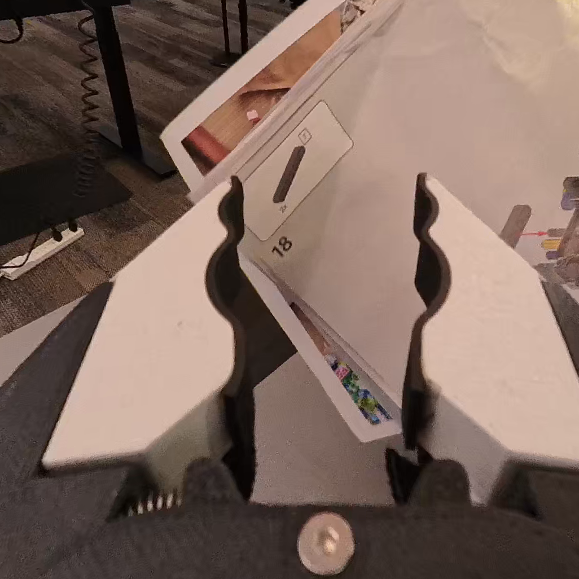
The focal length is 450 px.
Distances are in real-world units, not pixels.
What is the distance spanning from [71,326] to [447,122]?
0.488 feet

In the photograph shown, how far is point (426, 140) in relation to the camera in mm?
169

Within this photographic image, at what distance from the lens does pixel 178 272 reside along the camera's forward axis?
0.317 ft

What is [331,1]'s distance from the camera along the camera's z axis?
0.168 metres

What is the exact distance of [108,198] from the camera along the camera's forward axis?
1.749 metres

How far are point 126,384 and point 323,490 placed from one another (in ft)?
0.891

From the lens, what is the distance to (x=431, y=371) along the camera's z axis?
74 mm

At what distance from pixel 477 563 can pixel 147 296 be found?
6.8 cm

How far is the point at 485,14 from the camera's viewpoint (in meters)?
0.165

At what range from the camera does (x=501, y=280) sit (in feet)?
0.291

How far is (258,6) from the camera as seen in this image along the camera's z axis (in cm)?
407.3

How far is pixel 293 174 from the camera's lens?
166 millimetres

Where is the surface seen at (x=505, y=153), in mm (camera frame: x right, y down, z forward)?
(87, -56, 171)

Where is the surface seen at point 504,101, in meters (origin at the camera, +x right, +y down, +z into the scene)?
(0.087, -0.077, 0.168)

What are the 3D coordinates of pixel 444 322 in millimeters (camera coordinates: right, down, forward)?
(28, 5, 81)
